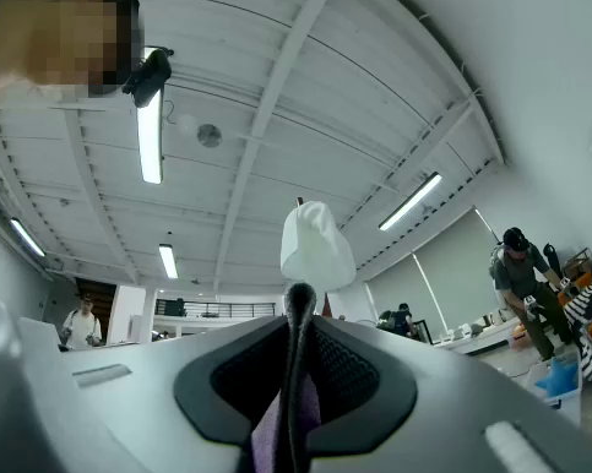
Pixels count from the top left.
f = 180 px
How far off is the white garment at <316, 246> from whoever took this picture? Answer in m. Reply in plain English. Maybe 0.55 metres.
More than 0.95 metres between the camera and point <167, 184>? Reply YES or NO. YES
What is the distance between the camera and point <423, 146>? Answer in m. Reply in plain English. The camera is 1.87 metres from point <423, 146>.
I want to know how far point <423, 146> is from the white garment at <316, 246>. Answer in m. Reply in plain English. I get 2.31 metres.
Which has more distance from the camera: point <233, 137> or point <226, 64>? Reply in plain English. Point <233, 137>, by depth.
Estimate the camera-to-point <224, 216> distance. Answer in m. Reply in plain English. Around 2.51 metres.
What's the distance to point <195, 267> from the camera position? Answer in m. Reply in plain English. Roughly 3.62 metres.
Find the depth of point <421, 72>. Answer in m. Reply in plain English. That's 1.20 metres.
